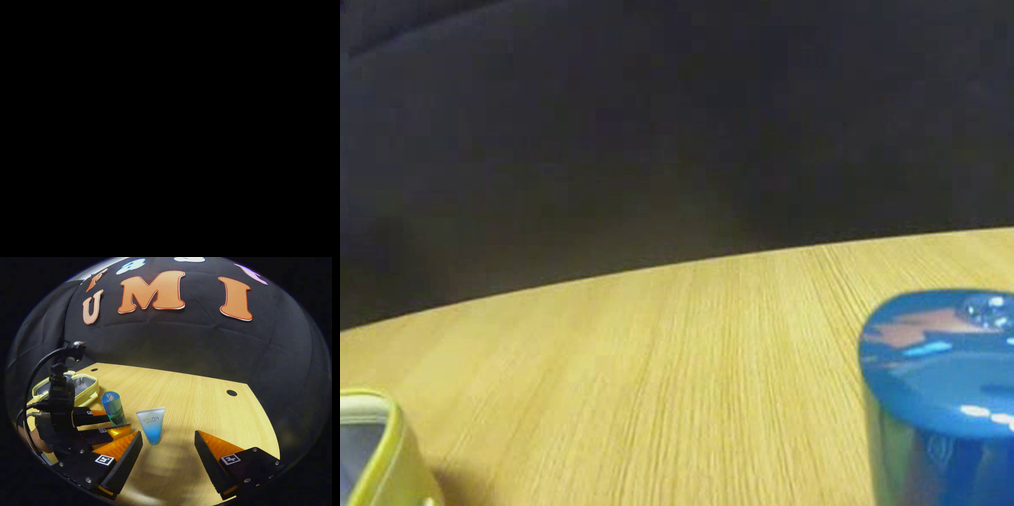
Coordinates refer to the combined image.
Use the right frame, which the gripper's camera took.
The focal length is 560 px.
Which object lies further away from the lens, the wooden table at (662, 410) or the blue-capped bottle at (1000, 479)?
The wooden table.

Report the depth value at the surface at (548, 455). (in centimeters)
About 30.3 cm.

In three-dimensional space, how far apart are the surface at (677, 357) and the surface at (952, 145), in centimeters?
About 35.7 cm.

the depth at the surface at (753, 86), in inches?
About 19.2 in.

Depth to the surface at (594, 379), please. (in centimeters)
About 37.5 cm.

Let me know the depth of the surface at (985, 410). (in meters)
About 0.058 m.

